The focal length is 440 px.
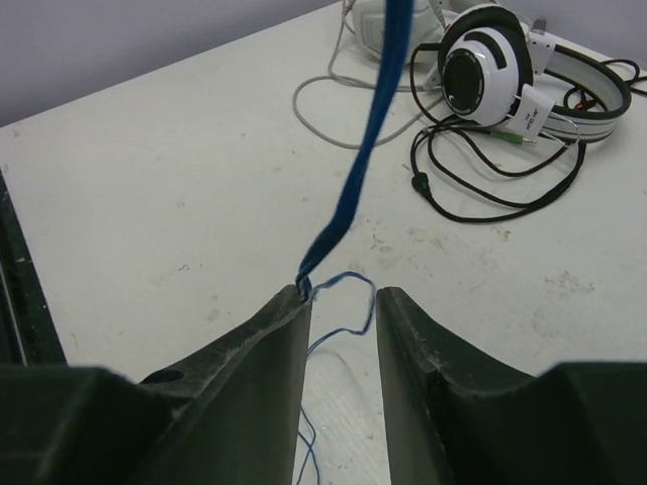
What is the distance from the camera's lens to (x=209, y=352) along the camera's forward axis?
0.298 feet

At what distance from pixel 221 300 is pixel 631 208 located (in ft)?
1.238

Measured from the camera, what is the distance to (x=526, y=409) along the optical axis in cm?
3.9

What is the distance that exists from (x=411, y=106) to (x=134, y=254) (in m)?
0.346

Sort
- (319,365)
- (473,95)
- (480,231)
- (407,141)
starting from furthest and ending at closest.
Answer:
(407,141), (473,95), (480,231), (319,365)

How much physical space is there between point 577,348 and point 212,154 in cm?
40.4

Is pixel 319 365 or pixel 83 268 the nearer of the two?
pixel 319 365

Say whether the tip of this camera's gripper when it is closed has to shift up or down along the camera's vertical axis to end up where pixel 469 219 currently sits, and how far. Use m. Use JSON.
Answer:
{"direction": "up", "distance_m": 0.039}

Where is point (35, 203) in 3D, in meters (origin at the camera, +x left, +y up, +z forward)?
(0.300, 0.041, 0.475)

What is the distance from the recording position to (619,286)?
336 mm

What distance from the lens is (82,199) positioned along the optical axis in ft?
1.548

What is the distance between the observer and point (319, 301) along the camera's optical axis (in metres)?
0.357

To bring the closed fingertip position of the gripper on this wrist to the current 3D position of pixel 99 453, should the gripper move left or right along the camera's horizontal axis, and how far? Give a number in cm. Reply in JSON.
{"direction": "left", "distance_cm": 2.5}

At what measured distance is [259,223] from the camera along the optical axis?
1.383ft

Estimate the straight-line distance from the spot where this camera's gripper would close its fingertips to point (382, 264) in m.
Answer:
0.230

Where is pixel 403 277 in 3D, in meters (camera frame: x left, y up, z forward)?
(-0.068, -0.029, 0.364)

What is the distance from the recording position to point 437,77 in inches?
20.27

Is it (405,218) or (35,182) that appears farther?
(35,182)

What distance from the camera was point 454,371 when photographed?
0.243 feet

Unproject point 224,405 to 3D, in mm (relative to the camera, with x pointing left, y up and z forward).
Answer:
(14, -23, 62)

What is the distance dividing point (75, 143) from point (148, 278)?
0.832ft

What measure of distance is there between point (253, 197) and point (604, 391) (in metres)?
0.429

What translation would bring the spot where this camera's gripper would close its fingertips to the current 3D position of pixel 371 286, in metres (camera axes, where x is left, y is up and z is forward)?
(-0.034, -0.018, 0.212)

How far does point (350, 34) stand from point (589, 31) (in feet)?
1.101

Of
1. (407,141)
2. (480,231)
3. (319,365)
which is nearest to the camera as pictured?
(319,365)

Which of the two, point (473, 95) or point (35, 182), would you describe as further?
point (35, 182)

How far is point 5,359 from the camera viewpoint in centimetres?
35.2
